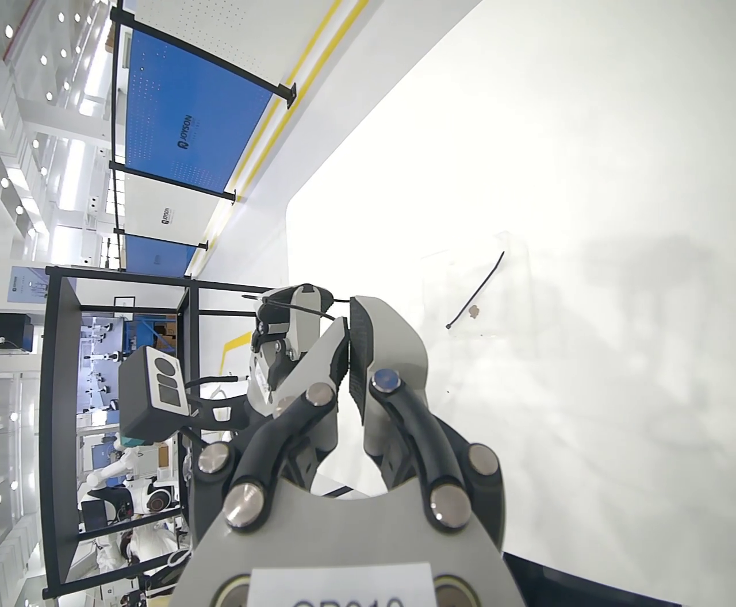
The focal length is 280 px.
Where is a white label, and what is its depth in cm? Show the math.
Position in the image: (382, 584)
Edges: (250, 584), (433, 584)
Size in pixels = 433 − 250 = 183 px
Real size ≈ 3.3 cm
Depth = focal length × real size / size in pixels = 280 × 3.3 / 183 = 5.0 cm
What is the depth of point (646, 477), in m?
0.187
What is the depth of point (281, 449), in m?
0.071
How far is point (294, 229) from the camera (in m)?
0.661
